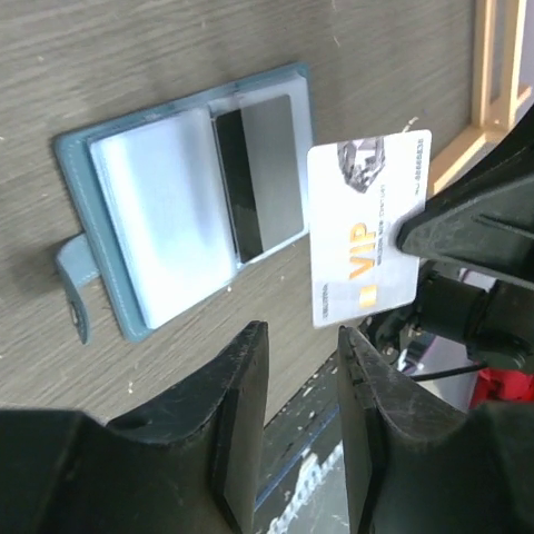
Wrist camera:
With respect to the grey-dark credit card, the fingertips show up on the right side of the frame.
direction to move the white credit card marked VIP to reach the grey-dark credit card, left or right: left
